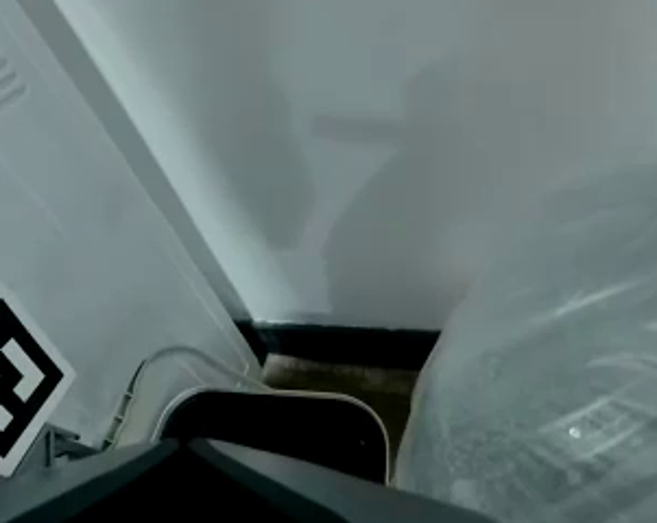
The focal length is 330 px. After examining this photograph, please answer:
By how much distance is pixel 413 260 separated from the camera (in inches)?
14.45

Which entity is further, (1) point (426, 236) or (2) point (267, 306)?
(2) point (267, 306)

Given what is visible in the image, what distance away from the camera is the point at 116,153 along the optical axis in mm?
266

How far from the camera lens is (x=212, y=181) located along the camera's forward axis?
333 mm

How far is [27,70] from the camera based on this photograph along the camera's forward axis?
0.569 ft

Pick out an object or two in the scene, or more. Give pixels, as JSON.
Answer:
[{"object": "water bottle", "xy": [634, 430]}]

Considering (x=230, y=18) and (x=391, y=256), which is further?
(x=391, y=256)

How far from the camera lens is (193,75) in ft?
0.816

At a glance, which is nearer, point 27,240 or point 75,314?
point 27,240

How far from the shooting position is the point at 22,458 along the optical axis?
0.083 metres

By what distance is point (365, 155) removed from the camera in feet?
0.953

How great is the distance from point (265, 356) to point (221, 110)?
1.376 feet

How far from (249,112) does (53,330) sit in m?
0.258

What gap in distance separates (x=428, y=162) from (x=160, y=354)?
33.1cm

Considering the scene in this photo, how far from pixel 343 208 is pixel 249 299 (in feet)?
0.731

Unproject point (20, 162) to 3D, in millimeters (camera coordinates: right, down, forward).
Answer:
(-227, -86, 175)

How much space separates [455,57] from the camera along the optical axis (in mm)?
223

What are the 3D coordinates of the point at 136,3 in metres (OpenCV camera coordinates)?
(-0.133, -0.218, 0.201)
